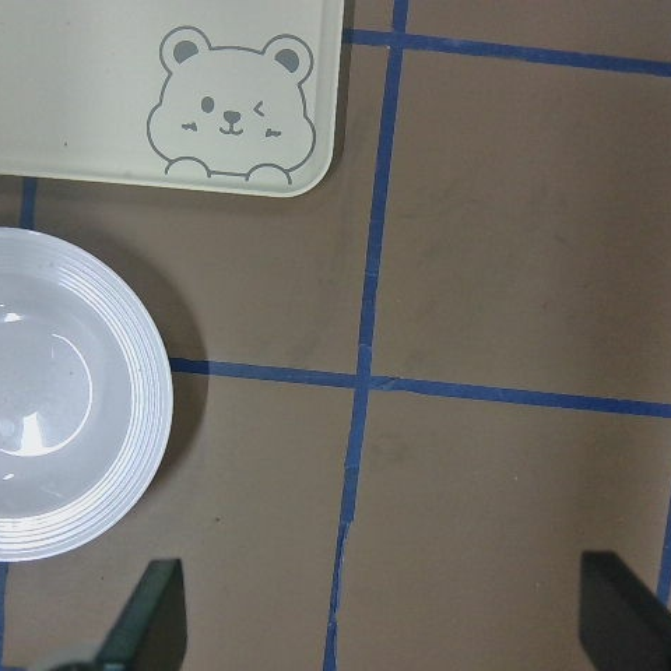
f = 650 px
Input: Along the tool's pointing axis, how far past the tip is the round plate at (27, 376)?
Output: Roughly 0.30 meters
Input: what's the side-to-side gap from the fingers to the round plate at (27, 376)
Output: Left: 0.23 meters
